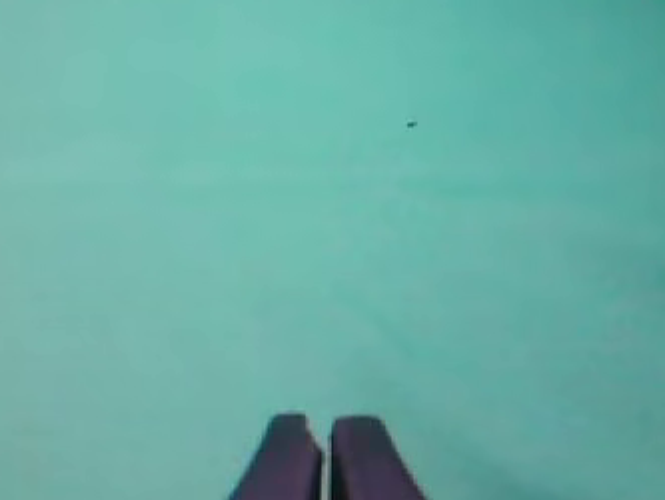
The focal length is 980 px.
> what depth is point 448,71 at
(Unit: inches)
16.3
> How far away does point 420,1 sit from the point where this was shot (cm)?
45.3
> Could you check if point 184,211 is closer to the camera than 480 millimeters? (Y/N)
Y
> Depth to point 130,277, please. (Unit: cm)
33.7
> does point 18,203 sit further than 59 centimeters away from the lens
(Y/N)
N
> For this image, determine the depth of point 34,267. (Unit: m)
0.342
